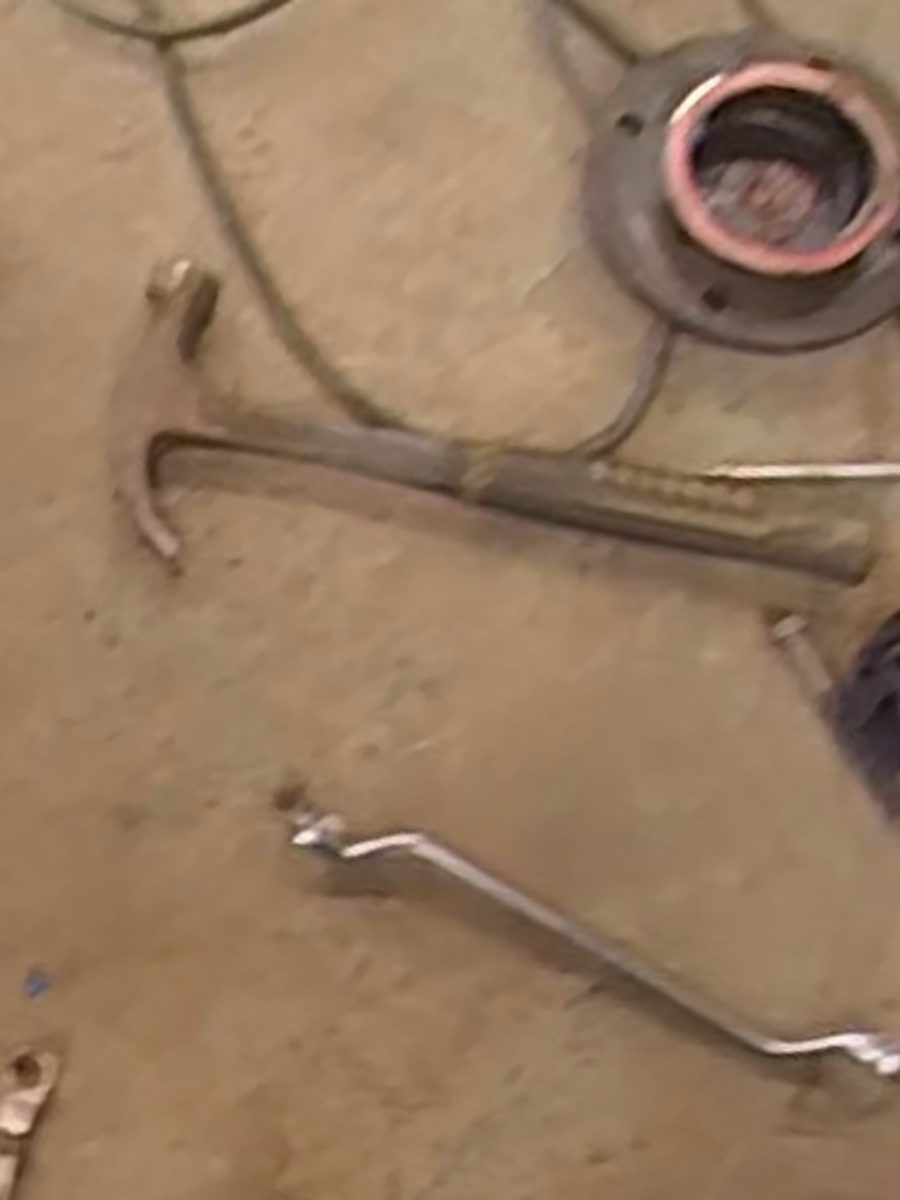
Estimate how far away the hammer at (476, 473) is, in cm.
71.4
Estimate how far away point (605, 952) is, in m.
0.647
